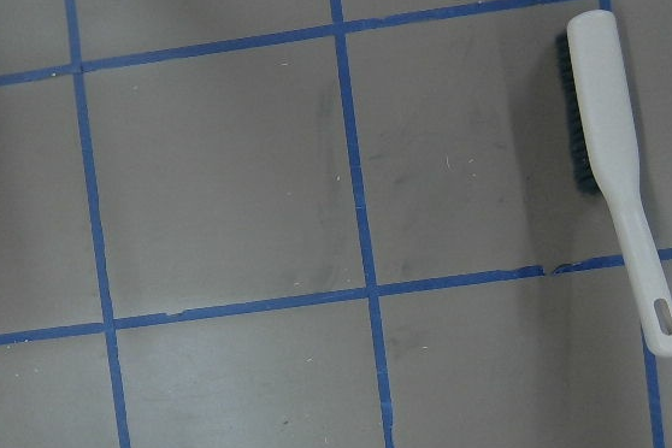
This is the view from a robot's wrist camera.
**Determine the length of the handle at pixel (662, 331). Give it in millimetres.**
119 millimetres.

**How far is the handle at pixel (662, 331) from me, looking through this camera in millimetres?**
410 millimetres.

